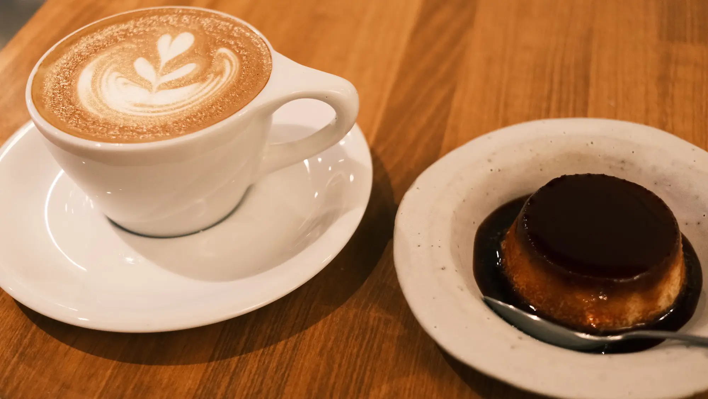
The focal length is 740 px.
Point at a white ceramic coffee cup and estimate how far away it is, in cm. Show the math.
Pixel: (201, 154)
Edge pixels: (82, 188), (357, 106)
Apparent size = sqrt((357 - 82)^2 + (188 - 106)^2) = 287 px
True size ≈ 11.0 cm
Depth = focal length * true size / apparent size = 740 * 11.0 / 287 = 28.4 cm
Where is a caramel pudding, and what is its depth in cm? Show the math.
Pixel: (594, 253)
Edge pixels: (505, 236), (685, 270)
Apparent size = sqrt((685 - 505)^2 + (270 - 236)^2) = 183 px
True size ≈ 6.7 cm
Depth = focal length * true size / apparent size = 740 * 6.7 / 183 = 27.1 cm
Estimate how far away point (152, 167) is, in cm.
27.1
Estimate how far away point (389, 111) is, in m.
0.383
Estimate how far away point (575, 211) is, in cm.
28.3
